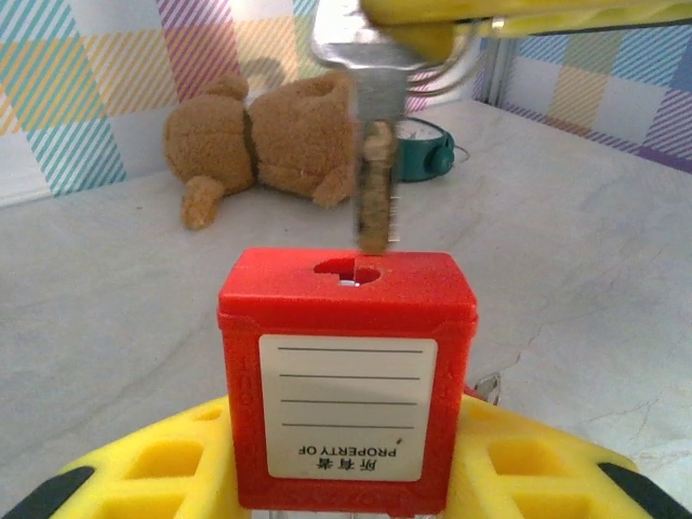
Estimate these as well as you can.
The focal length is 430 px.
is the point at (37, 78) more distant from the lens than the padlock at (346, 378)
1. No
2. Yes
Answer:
2. Yes
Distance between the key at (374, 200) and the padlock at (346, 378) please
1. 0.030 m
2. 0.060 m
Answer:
1. 0.030 m
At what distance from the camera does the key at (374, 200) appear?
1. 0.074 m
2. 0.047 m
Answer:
1. 0.074 m
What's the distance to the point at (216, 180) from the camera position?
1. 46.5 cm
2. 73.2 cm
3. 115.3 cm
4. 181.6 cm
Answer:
1. 46.5 cm
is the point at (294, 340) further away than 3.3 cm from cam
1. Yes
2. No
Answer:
1. Yes
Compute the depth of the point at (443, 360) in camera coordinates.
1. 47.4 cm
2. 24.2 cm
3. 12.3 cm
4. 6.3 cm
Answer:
4. 6.3 cm
